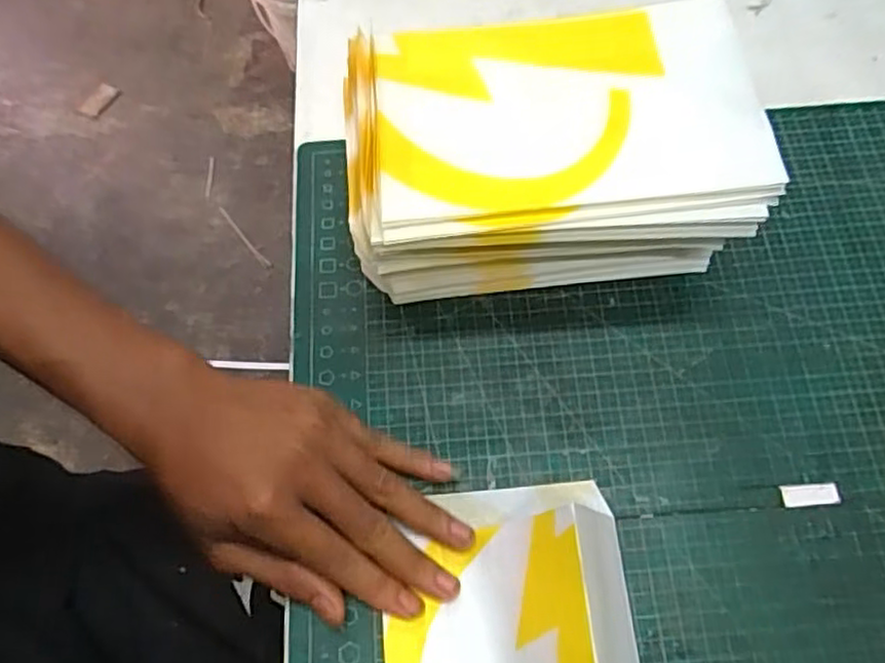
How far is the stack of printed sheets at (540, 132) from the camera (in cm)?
36.8
